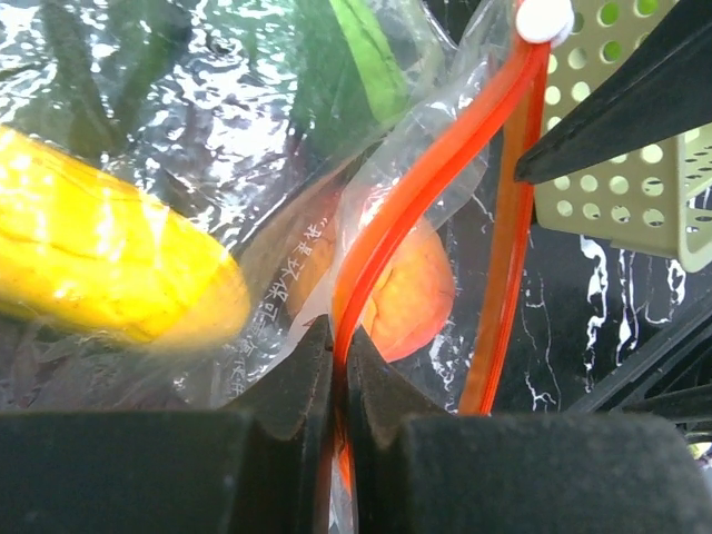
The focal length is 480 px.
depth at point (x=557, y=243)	29.8 centimeters
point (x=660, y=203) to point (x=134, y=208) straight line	21.2 centimeters
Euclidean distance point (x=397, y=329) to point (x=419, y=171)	5.1 centimeters
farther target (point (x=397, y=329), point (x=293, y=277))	point (x=293, y=277)
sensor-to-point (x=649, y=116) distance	14.2 centimeters
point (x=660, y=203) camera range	21.3 centimeters
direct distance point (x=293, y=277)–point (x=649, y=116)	12.3 centimeters
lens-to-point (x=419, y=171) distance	12.6 centimeters
